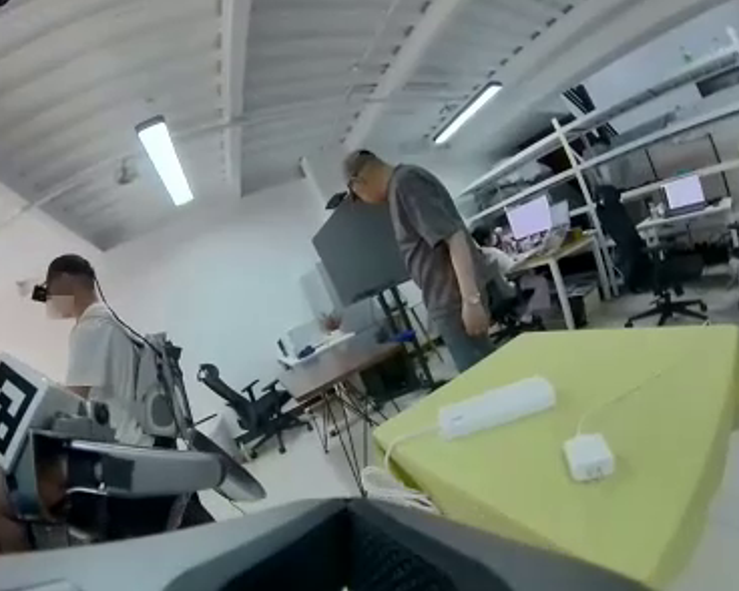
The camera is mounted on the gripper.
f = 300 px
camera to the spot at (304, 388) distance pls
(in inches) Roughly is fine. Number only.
56
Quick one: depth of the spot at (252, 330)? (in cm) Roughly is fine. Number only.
321
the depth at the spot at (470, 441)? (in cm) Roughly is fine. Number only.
48
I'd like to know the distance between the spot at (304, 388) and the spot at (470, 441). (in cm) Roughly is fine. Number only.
108
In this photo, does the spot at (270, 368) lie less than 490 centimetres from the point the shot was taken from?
yes
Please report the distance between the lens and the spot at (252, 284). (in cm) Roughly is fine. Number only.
331
